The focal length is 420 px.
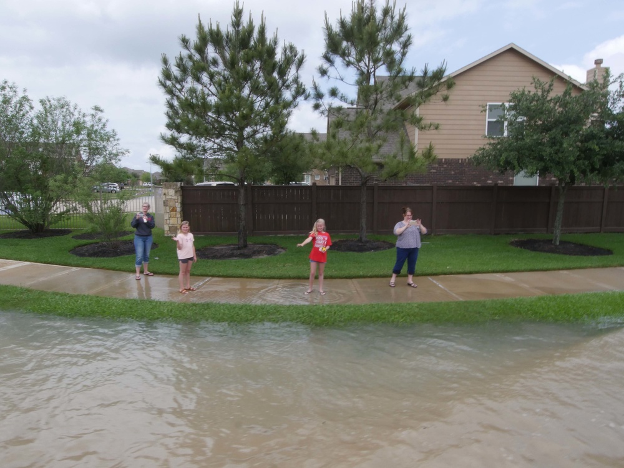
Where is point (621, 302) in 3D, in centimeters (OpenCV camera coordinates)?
(496, 110, 677)

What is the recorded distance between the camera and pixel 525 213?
14.3 meters

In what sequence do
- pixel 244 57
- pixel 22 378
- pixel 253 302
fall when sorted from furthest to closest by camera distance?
pixel 244 57, pixel 253 302, pixel 22 378

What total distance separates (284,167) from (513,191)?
779 centimetres

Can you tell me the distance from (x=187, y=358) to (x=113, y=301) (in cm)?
275

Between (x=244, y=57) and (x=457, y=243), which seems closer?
(x=244, y=57)

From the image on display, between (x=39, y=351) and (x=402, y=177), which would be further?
(x=402, y=177)

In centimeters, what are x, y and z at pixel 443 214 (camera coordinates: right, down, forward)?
(446, -65, 1432)

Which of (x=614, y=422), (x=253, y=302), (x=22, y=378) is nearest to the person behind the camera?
(x=614, y=422)

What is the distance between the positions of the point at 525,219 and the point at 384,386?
12159 mm

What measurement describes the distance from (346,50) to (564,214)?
9.28 metres

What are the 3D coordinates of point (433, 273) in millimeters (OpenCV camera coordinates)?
(2566, 833, 8875)

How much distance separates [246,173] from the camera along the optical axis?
12.0 metres

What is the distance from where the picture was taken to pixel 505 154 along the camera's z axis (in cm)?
1073

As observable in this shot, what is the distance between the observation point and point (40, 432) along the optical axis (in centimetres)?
356

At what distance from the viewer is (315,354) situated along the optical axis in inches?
198

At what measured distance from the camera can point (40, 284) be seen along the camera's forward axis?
8.28 metres

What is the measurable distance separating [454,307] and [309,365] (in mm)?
2920

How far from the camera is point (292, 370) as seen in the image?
4.62 metres

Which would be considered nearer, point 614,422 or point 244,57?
point 614,422

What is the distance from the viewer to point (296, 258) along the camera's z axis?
1042cm

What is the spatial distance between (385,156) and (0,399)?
923 centimetres

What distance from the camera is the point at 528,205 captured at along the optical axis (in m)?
14.3
